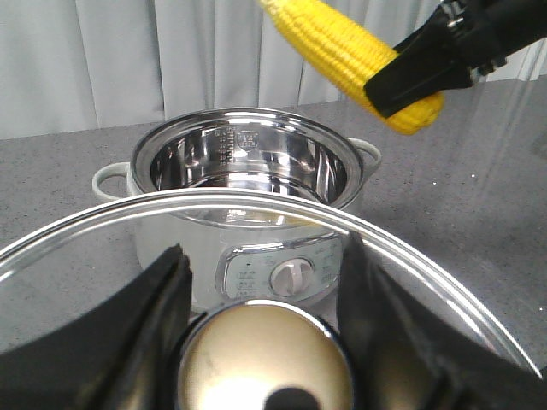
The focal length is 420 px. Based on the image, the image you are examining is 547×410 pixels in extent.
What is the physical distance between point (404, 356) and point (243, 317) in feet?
0.12

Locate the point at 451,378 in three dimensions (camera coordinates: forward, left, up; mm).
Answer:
(65, -27, -30)

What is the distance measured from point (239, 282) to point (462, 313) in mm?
224

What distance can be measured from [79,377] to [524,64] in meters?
1.31

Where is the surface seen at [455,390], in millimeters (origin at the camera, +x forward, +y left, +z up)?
(64, -27, -31)

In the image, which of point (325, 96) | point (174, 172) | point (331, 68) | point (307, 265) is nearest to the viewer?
point (331, 68)

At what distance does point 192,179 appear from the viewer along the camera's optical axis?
1.659ft

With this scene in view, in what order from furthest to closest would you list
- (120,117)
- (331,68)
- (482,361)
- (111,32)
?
(120,117), (111,32), (331,68), (482,361)

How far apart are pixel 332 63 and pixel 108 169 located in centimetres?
24.2

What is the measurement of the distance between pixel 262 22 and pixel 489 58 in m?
0.58

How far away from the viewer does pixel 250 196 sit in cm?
20.5

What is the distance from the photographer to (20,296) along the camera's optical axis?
0.43m

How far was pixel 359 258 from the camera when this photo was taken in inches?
4.58

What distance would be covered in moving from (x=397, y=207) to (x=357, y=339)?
1.717 feet

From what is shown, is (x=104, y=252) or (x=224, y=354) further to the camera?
(x=104, y=252)

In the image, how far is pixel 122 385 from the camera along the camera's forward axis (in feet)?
0.24

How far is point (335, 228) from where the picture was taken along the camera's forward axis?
7.82 inches

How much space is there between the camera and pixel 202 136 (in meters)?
0.50

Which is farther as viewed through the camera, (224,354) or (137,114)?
(137,114)

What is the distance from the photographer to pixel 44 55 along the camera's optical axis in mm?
647

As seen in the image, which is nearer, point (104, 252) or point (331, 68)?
point (331, 68)

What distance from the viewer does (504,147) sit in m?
0.79

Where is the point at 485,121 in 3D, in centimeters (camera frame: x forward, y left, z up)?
(88.2, -44.2, 13.4)
